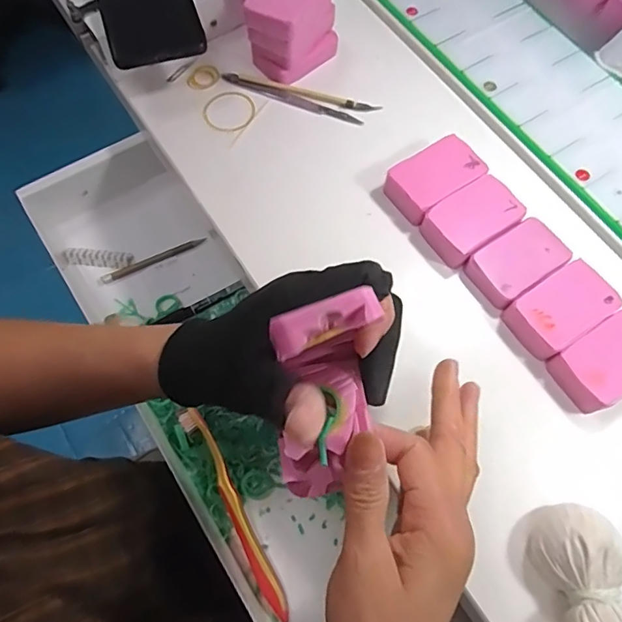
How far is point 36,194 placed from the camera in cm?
45.9

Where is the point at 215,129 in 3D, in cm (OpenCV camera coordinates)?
(-8.3, -15.7, 43.2)

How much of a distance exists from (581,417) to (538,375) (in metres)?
0.04

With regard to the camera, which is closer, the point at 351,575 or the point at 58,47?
the point at 351,575

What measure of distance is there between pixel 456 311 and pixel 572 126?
202 millimetres

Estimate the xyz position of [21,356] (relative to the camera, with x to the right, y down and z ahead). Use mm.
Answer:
(-166, 26, 286)

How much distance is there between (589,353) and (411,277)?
0.13m

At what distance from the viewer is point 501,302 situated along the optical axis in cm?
36.7

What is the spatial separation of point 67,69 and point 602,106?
1.46m

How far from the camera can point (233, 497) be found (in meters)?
0.42

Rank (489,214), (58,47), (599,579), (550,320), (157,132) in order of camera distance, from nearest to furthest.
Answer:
(599,579)
(550,320)
(489,214)
(157,132)
(58,47)

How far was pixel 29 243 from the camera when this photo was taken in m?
1.50

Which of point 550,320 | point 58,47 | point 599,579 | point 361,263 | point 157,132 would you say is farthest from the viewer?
point 58,47

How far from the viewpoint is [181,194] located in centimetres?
51.5

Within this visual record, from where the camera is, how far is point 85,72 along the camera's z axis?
4.739 feet

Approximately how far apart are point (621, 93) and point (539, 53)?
0.08 meters

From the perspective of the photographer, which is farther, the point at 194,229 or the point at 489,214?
the point at 194,229

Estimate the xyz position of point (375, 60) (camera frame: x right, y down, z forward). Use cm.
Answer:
(6.0, -23.4, 46.5)

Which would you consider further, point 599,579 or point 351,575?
point 599,579

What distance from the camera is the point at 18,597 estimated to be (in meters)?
0.20

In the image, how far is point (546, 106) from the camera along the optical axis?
0.44 metres

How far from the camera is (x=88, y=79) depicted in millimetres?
1451

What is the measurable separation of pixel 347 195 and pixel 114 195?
254mm
